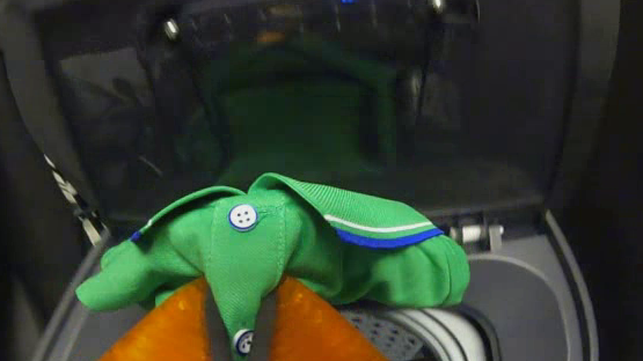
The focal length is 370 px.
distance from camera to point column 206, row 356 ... 3.4 in
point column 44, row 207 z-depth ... 22.7 in
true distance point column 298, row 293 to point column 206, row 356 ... 1.7 in
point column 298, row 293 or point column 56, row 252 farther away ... Point column 56, row 252
